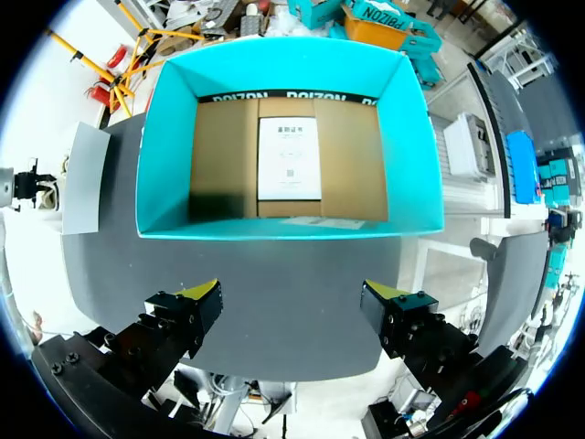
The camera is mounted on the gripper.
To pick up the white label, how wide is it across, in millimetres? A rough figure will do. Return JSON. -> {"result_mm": 114}
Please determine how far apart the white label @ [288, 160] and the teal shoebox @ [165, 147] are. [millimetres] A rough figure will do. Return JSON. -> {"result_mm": 220}
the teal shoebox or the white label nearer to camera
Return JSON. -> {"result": "teal shoebox"}
